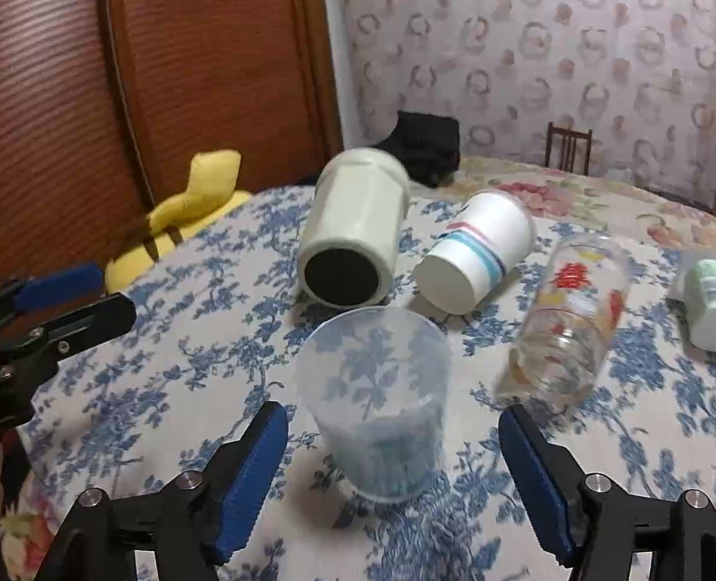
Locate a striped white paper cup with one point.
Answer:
(475, 253)

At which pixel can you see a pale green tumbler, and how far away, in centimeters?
(353, 229), 23.8 centimeters

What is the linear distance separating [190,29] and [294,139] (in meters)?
0.556

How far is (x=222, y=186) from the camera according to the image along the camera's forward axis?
2.282 feet

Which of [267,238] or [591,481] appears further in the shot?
[267,238]

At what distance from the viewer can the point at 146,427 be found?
0.677ft

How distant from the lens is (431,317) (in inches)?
9.97

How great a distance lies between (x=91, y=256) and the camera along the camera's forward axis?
0.697 meters

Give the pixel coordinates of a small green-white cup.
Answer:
(714,298)

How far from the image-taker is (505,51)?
1.500 metres

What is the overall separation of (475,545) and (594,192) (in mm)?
1226

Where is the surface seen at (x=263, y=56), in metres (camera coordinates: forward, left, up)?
(0.960, 0.312, 0.736)

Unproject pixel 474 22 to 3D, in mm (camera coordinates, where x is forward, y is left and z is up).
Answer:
(1481, -563, 1422)

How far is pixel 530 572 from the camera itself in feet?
0.364

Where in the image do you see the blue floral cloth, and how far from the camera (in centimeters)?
[672,453], 13.2 centimeters

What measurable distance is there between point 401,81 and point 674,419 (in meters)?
2.169

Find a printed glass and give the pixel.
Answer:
[574,319]

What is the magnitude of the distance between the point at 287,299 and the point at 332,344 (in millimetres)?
165

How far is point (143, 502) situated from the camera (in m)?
0.063

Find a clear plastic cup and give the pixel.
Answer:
[377, 399]

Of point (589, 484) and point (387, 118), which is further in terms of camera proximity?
point (387, 118)

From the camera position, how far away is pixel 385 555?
0.132 metres

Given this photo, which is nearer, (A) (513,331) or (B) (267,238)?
(A) (513,331)
